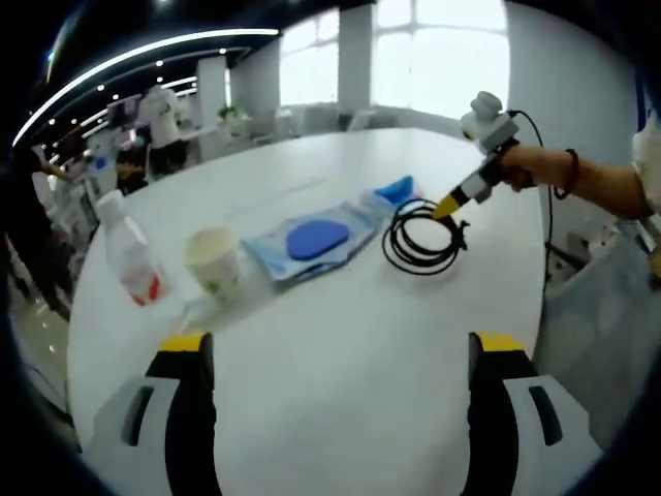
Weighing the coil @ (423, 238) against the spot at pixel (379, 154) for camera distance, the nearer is the coil @ (423, 238).
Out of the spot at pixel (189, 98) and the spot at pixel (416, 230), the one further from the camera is the spot at pixel (189, 98).
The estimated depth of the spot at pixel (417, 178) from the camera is 24.1 inches.
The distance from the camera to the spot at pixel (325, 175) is 23.7 inches.
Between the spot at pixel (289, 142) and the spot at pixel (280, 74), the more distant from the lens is the spot at pixel (280, 74).
